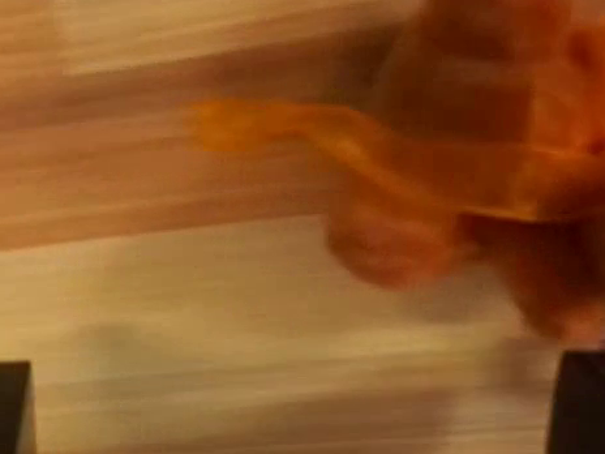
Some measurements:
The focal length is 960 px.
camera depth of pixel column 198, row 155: 172 millimeters
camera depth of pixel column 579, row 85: 153 millimeters
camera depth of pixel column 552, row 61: 150 millimeters
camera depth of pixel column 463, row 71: 150 millimeters
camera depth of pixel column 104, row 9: 165 millimeters
